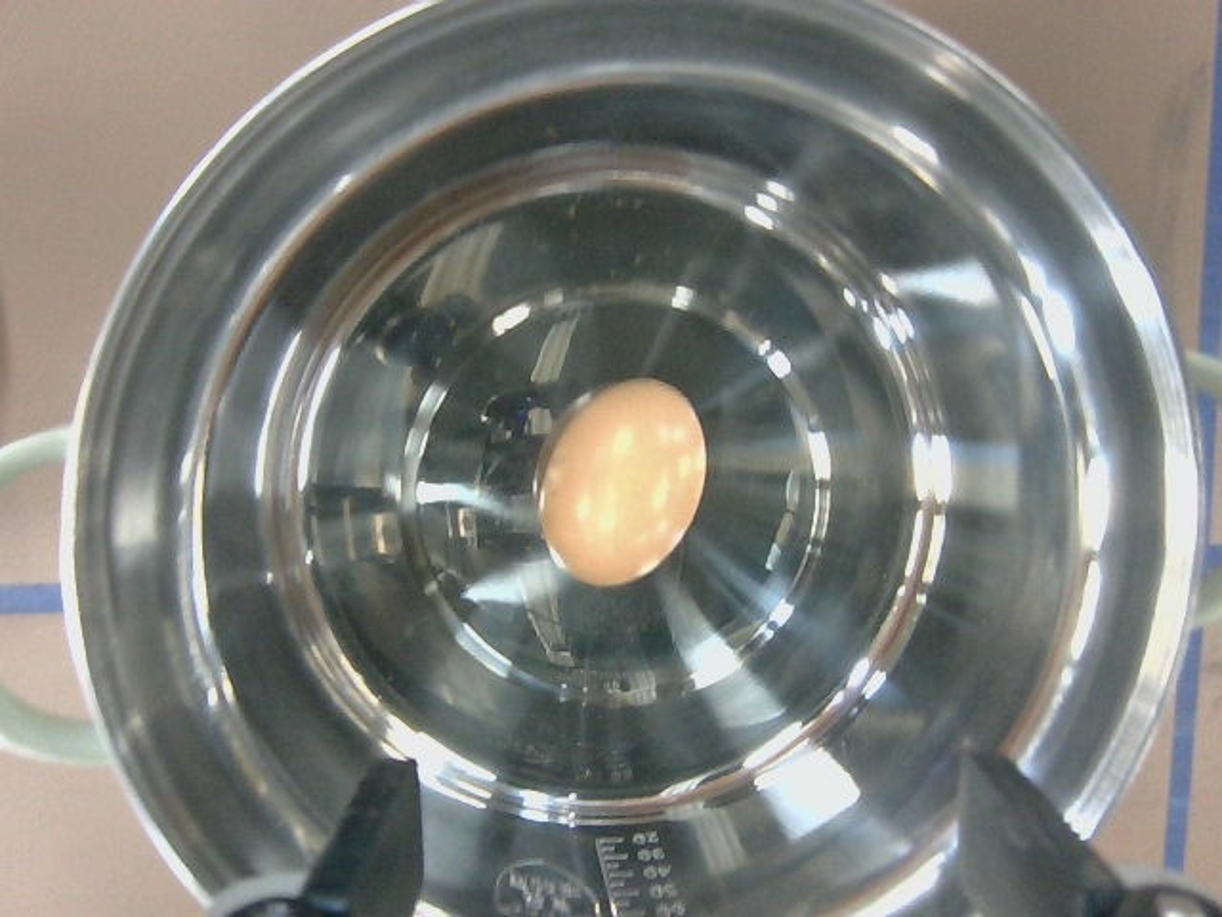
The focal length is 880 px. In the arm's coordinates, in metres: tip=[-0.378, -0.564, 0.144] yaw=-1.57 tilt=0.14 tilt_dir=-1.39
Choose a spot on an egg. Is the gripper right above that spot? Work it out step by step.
Egg: pixel (625, 463)
Spot straight below the gripper: (606, 620)
Error right in the picture ~ 0.003 m
Error up in the picture ~ 0.050 m
Picture right, in the arm's axes = (cos(yaw), sin(yaw)) = (cos(-1.57), sin(-1.57)) = (0.001, -1.000)
Picture up, in the arm's axes = (-sin(yaw), cos(yaw)) = (1.000, 0.001)
Move = error right * picture right + error up * picture up = 0.003 * (0.001, -1.000) + 0.050 * (1.000, 0.001) = (0.050, -0.003) m
Goal = tip + move = (-0.378, -0.564) + (0.050, -0.003) = (-0.328, -0.567) m
Distance to move = sqrt(0.050**2 + (-0.003)**2) = 0.050 m
Lined up (within 0.02 m)? 0.050 >= 0.02, so no
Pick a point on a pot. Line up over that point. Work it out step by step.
Pot: pixel (760, 740)
Spot straight below the gripper: (606, 620)
Error right in the picture ~ 0.046 m
Error up in the picture ~ -0.037 m
Picture right, in the arm's axes = (cos(yaw), sin(yaw)) = (cos(-1.57), sin(-1.57)) = (0.001, -1.000)
Picture up, in the arm's axes = (-sin(yaw), cos(yaw)) = (1.000, 0.001)
Move = error right * picture right + error up * picture up = 0.046 * (0.001, -1.000) + (-0.037) * (1.000, 0.001) = (-0.037, -0.046) m
Goal = tip + move = (-0.378, -0.564) + (-0.037, -0.046) = (-0.415, -0.610) m
Distance to move = sqrt((-0.037)**2 + (-0.046)**2) = 0.059 m
Lined up already (within 0.02 m)? 0.059 >= 0.02, so no
